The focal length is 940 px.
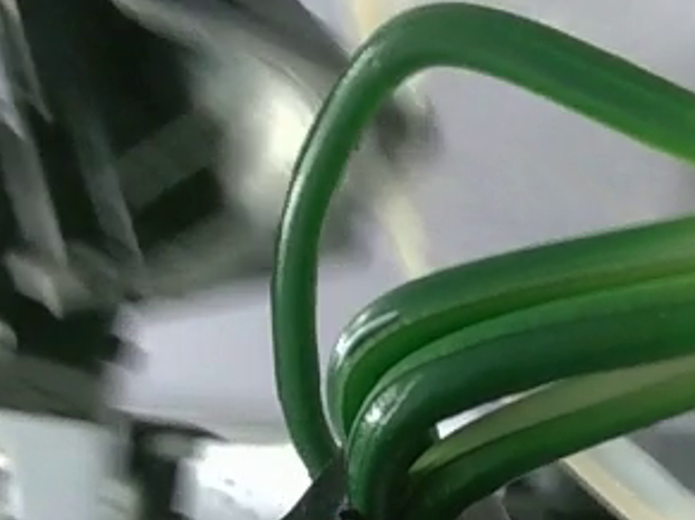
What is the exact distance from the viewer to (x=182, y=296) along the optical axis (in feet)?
0.711

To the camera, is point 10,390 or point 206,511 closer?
point 10,390

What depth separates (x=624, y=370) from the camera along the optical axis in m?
0.100

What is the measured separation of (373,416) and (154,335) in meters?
0.664

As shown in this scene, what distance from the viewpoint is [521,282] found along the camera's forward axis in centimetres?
10.6

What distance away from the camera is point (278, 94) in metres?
0.180

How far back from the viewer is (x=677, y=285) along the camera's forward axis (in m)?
0.098

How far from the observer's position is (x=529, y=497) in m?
0.450

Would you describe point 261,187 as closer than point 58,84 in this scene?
Yes

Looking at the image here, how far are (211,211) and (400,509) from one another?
0.117 meters

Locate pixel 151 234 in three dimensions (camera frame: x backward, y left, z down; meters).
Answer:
(-0.216, 0.043, -0.005)

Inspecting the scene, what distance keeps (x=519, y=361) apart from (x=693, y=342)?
18mm

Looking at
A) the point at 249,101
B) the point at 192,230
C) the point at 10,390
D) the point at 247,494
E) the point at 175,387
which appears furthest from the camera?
the point at 175,387

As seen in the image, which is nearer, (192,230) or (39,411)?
(192,230)

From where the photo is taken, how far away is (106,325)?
1.160 ft

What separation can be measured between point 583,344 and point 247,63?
0.108 meters

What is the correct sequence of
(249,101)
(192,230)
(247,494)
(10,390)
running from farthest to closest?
(247,494)
(10,390)
(192,230)
(249,101)

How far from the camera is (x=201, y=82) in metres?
0.203

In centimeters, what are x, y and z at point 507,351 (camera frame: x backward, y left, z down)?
(-9.8, -1.7, 1.0)

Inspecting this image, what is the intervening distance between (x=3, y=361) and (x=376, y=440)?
0.887 feet

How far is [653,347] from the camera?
0.096 meters

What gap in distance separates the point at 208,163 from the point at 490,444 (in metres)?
0.126

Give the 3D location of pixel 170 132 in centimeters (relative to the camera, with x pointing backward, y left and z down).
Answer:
(-21.6, 3.9, -2.8)
